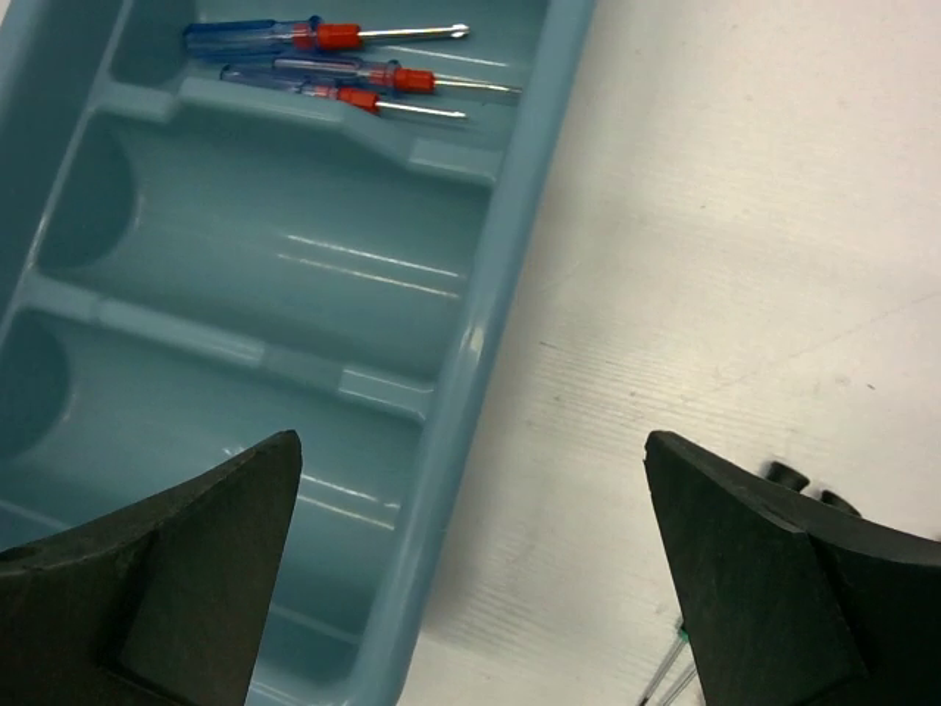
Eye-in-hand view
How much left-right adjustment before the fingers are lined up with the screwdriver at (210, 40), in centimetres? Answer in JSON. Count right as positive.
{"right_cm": -16.3}

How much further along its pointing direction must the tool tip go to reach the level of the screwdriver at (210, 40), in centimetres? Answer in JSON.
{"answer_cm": 30.7}

